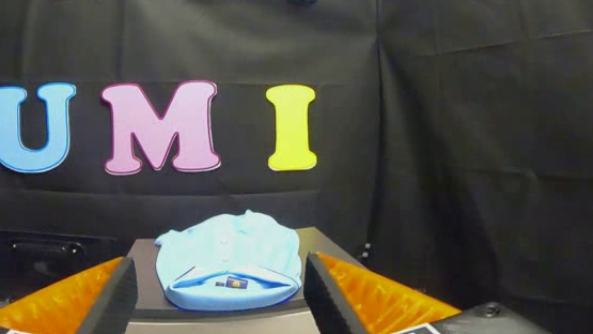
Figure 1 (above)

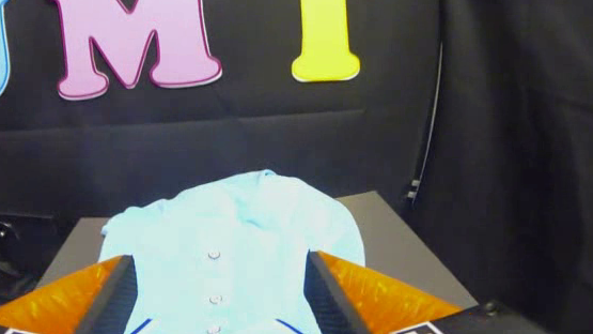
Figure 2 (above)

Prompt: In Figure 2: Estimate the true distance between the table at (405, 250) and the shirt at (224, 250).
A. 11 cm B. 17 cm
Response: B

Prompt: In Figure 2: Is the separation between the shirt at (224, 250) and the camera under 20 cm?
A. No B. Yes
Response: A

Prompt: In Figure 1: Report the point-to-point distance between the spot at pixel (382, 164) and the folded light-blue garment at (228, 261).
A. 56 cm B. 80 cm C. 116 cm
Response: B

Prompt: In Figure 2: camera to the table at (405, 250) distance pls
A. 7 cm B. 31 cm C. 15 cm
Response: B

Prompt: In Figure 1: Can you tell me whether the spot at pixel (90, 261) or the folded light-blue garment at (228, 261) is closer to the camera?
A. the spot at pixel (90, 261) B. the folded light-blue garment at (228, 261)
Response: B

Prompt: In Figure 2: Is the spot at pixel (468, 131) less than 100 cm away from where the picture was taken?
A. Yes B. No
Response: A

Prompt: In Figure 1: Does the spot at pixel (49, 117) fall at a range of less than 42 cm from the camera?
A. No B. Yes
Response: A

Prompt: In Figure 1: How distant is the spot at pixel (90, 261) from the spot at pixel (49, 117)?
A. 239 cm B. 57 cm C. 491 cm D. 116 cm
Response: B

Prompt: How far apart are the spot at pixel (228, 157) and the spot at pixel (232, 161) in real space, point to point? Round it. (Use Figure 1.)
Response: 2 cm

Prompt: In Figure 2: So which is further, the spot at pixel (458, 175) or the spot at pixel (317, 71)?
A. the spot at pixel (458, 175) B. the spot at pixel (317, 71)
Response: A

